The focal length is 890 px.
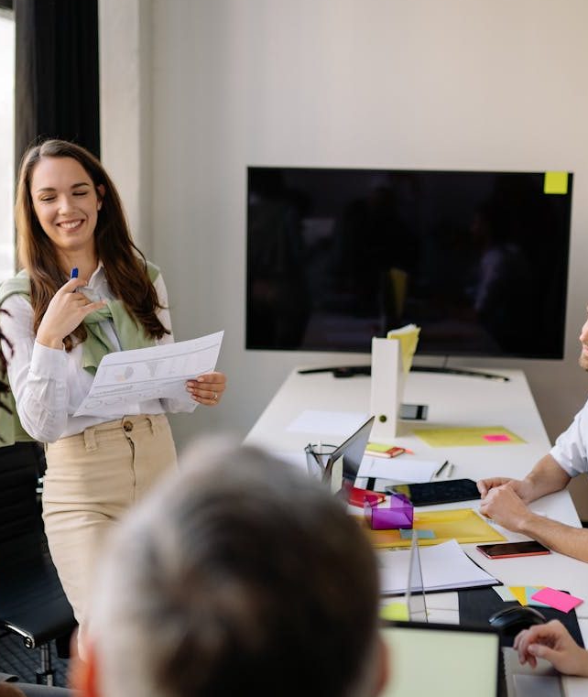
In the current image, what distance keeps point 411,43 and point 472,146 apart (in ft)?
1.66

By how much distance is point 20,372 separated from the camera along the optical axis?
6.99 feet

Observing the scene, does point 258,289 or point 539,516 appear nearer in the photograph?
point 539,516

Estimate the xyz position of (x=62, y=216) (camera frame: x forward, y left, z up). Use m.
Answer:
(2.22, 0.57, 0.33)

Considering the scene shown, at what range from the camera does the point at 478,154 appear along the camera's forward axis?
389 cm

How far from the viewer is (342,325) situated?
3.75 meters

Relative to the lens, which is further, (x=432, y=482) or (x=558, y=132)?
(x=558, y=132)

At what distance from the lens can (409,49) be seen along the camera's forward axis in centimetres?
385

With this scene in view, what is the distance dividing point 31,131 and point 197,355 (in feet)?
4.50

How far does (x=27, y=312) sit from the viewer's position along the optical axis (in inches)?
85.3

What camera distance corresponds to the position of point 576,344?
12.9ft

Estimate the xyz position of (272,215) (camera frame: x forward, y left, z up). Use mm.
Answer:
(3690, 88, 546)

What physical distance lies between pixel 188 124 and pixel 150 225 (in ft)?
1.59

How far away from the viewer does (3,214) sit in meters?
3.46

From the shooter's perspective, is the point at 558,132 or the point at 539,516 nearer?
the point at 539,516

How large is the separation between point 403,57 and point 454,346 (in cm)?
127

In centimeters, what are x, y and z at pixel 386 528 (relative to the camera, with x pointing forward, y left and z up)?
(196, -20, -40)

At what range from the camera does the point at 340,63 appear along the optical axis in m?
3.89

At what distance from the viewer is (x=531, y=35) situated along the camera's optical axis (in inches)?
149

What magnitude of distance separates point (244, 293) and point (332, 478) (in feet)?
7.68

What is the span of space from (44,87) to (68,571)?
1.75 meters

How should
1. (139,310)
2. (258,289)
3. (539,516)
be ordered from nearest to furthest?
(539,516)
(139,310)
(258,289)

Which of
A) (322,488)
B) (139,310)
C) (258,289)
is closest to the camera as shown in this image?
(322,488)
